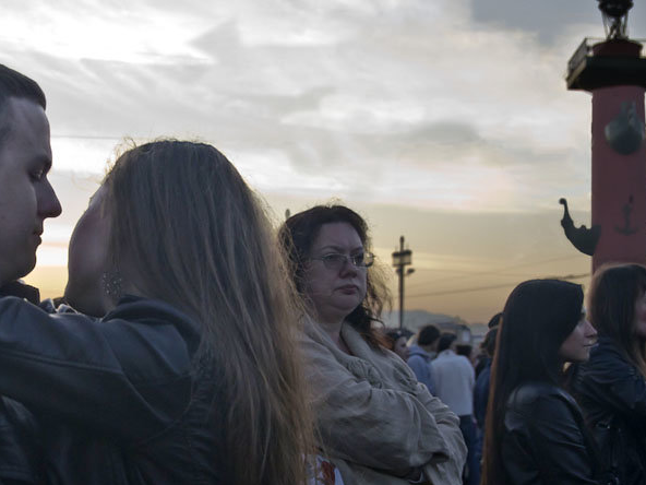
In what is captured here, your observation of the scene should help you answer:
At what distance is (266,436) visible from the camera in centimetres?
118

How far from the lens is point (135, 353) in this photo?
1036mm

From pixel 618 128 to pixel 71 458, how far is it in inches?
38.4

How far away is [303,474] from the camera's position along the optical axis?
1286mm

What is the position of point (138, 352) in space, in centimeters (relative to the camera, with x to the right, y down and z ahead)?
(-23, 14, 104)

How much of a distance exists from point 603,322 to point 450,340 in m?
9.32

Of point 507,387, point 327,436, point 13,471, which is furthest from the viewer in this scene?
point 507,387

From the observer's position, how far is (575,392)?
225 cm

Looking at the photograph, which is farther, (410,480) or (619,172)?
(410,480)

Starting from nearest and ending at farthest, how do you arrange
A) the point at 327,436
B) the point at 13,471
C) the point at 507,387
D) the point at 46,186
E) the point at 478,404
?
the point at 13,471 → the point at 46,186 → the point at 327,436 → the point at 507,387 → the point at 478,404

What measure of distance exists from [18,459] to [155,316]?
0.81 ft

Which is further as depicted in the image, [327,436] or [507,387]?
[507,387]

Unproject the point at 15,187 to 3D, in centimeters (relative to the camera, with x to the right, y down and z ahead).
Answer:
(-43, -8, 117)

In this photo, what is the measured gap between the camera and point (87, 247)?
1356 mm

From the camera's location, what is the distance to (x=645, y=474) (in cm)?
196

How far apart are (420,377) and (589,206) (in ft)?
26.2

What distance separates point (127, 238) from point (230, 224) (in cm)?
16

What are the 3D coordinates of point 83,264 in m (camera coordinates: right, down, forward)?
(-0.39, 0.04, 1.36)

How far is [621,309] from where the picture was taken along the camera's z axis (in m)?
1.47

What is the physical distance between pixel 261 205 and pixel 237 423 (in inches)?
16.0

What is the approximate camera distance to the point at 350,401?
2088 millimetres

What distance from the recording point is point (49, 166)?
1227 mm

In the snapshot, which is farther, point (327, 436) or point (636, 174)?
point (327, 436)
